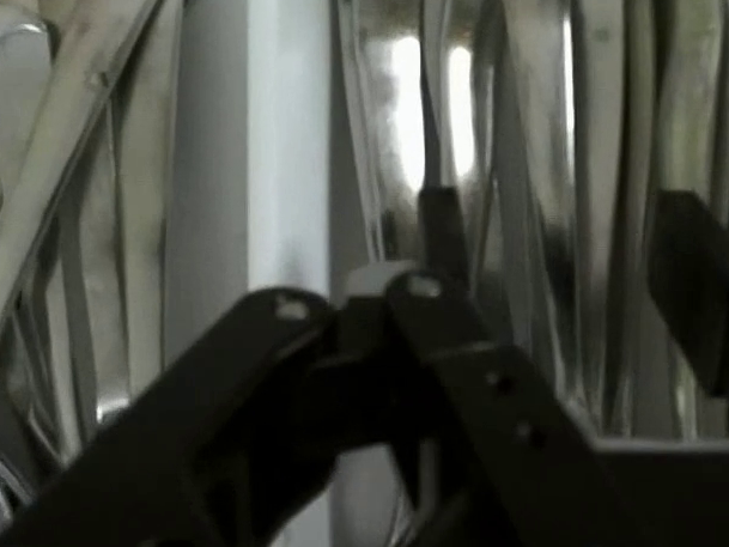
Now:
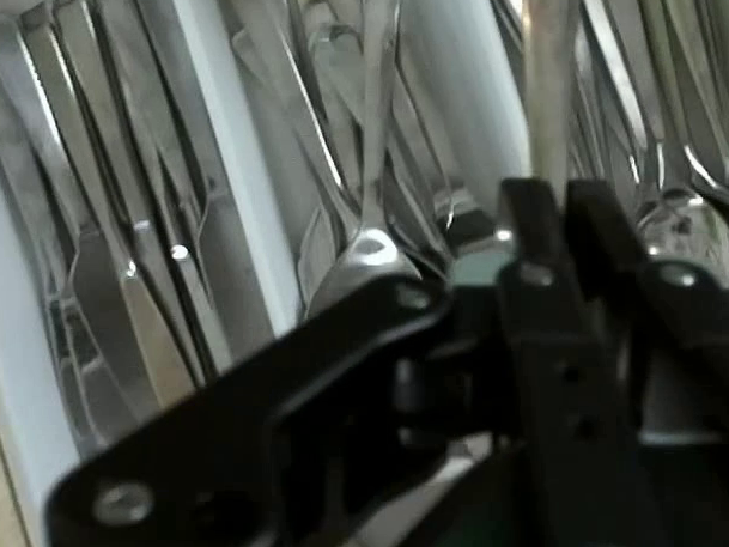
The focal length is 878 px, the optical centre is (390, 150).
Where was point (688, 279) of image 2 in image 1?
on the gripper
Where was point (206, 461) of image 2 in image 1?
on the gripper
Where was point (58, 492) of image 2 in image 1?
on the gripper
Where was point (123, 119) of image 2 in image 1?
out of view
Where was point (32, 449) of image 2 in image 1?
out of view
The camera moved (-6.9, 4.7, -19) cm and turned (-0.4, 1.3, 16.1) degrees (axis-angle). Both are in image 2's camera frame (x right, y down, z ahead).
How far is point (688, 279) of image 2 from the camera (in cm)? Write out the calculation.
Same point in image 1: it moves with the camera, so can't triangulate
Depth ≈ 12.7 cm
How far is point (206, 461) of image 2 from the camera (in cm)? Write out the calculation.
Same point in image 1: it moves with the camera, so can't triangulate
Depth ≈ 9.0 cm
